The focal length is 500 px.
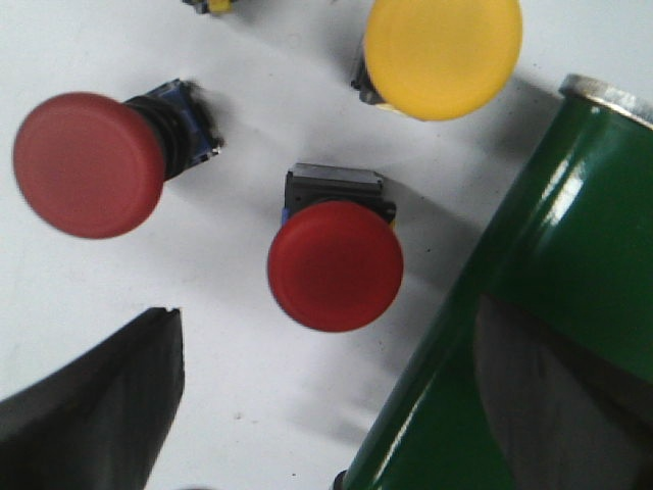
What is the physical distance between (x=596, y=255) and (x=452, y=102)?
2.45 inches

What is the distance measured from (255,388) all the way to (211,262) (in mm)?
65

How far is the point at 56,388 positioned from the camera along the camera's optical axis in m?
0.08

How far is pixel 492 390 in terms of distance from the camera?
0.358ft

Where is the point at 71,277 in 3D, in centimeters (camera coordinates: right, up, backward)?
(-11.1, -2.4, -22.0)

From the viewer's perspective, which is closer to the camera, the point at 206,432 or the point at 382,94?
the point at 382,94

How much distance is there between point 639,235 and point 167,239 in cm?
17.2

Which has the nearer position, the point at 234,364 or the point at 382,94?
the point at 382,94

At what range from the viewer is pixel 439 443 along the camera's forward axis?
0.531 ft

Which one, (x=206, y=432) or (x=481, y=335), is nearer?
(x=481, y=335)

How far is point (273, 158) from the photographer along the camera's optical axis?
0.672 ft

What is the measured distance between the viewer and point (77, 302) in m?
0.22

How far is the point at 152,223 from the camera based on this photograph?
8.37 inches

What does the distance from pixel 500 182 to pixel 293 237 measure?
11.1 cm

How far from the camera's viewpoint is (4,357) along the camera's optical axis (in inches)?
9.09

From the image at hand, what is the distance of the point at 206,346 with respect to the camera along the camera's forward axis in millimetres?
230

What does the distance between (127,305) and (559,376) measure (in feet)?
0.62

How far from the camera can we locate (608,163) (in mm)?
135

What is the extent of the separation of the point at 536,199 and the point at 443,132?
69 mm

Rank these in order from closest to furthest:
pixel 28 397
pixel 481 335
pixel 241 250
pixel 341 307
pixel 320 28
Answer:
1. pixel 28 397
2. pixel 481 335
3. pixel 341 307
4. pixel 320 28
5. pixel 241 250

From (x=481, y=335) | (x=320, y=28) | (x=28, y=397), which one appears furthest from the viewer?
(x=320, y=28)

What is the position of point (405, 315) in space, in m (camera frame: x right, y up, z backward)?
(0.035, -0.042, -0.226)

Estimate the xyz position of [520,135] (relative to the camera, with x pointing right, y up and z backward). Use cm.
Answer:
(7.8, 3.5, -20.3)
